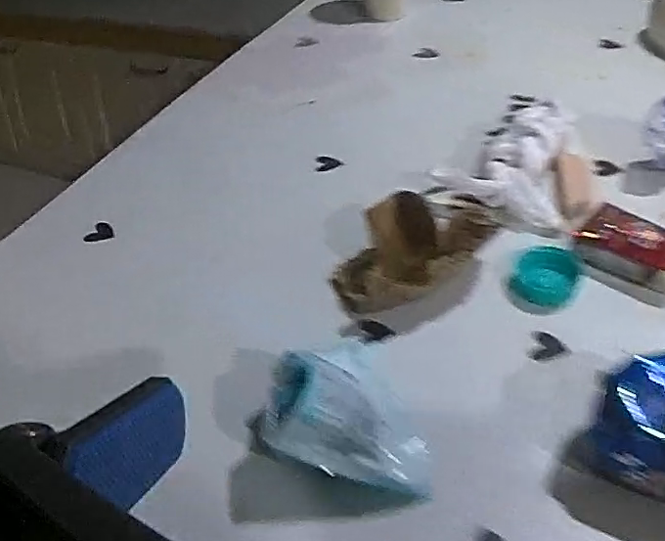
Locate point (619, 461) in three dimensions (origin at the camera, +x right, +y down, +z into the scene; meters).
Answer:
(0.151, 0.105, 0.362)

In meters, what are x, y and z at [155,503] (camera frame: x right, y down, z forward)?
(-0.104, 0.135, 0.401)

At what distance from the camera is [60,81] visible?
1.76 metres

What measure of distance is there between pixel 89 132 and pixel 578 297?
63.35 inches

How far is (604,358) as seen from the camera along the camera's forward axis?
0.46 m

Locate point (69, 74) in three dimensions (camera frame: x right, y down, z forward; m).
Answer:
(-0.678, -0.480, 1.729)

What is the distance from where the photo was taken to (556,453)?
408 millimetres

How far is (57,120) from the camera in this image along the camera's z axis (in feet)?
6.12

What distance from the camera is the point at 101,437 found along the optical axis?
113 mm

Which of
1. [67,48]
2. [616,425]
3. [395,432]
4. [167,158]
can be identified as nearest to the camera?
[616,425]

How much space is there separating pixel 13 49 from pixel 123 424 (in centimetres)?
193.3

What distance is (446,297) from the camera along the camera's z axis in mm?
518

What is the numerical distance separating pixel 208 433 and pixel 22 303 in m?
0.20

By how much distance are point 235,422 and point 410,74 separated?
485 mm

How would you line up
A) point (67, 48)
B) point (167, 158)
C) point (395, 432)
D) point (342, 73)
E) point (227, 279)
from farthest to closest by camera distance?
point (67, 48)
point (342, 73)
point (167, 158)
point (227, 279)
point (395, 432)

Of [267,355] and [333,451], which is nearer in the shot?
[333,451]

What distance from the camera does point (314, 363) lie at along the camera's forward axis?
39.5cm

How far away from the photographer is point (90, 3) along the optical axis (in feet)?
5.40

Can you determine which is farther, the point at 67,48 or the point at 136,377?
the point at 67,48

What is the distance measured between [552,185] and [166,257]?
330 mm

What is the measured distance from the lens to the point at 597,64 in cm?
79.4

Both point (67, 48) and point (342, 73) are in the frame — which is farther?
point (67, 48)

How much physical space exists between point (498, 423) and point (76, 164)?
5.778 feet
